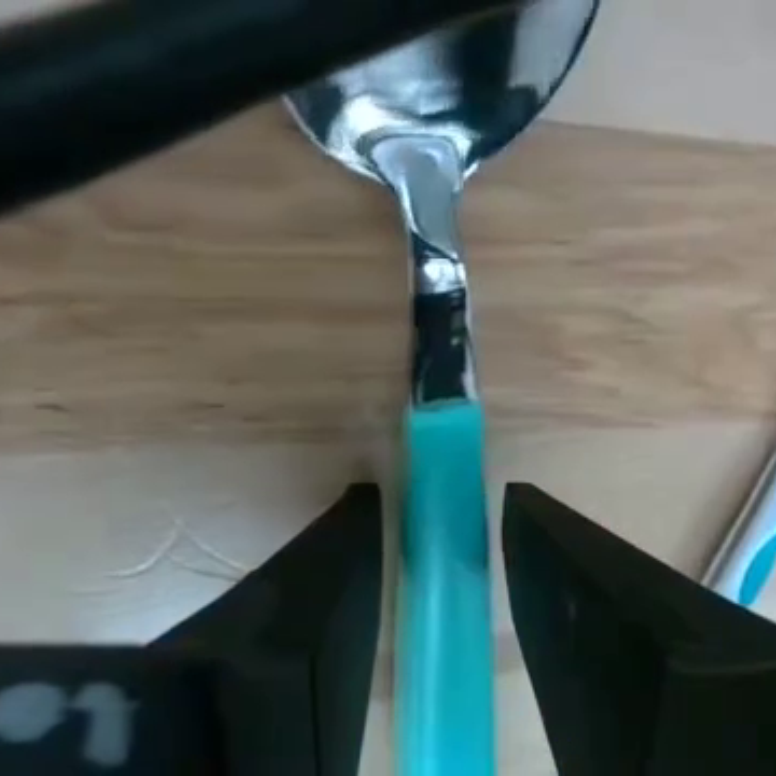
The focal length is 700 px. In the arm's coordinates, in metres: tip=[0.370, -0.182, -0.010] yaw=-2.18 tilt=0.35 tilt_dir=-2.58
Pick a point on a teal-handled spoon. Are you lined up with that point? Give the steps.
Teal-handled spoon: pixel (436, 496)
Where the gripper would land: (447, 517)
Gap right in the image ≈ -0.004 m
Gap up in the image ≈ 0.007 m
Image right, in the arm's axes = (cos(yaw), sin(yaw)) = (cos(-2.18), sin(-2.18)) = (-0.572, -0.820)
Image up, in the arm's axes = (-sin(yaw), cos(yaw)) = (0.820, -0.572)
Move = gap right × image right + gap up × image up = -0.004 × (-0.572, -0.820) + 0.007 × (0.820, -0.572) = (0.008, -0.001) m
Goal = tip + move = (0.370, -0.182) + (0.008, -0.001) = (0.378, -0.183) m
Distance to move = √(0.008² + (-0.001)²) = 0.008 m
Lined up (within 0.02 m)? 0.008 < 0.02, so yes
